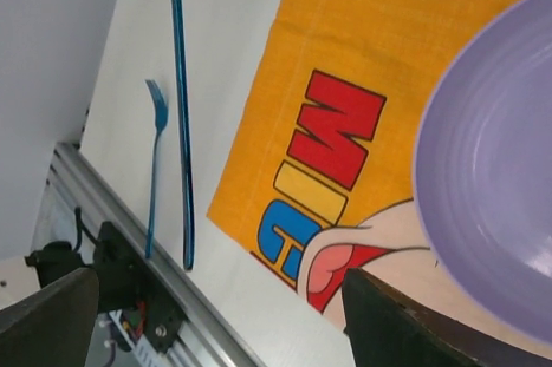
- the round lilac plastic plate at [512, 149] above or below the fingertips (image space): above
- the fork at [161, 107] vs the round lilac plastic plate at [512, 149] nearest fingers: the round lilac plastic plate
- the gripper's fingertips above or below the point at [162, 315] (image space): above
